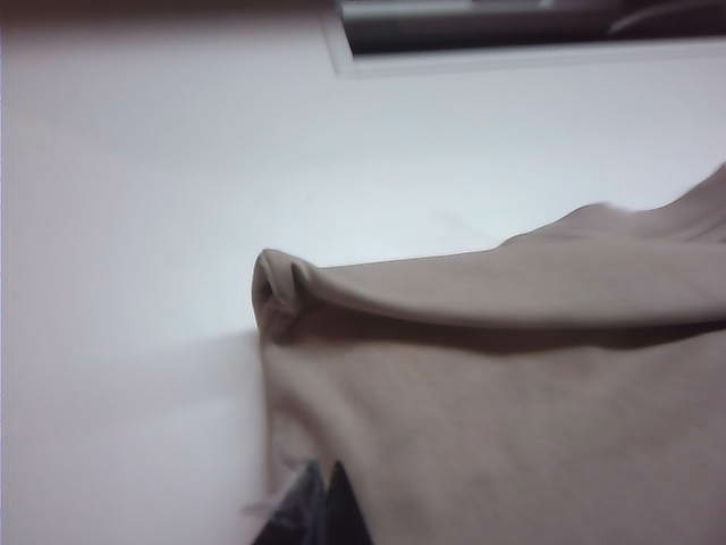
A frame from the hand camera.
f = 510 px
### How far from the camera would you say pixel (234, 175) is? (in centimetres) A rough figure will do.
29cm

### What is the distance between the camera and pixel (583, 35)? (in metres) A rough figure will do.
0.39m

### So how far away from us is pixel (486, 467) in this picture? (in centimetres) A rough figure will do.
22cm

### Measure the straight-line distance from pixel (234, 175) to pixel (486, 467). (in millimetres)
199mm

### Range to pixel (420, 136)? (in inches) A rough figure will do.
13in

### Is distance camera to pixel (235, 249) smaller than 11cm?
no

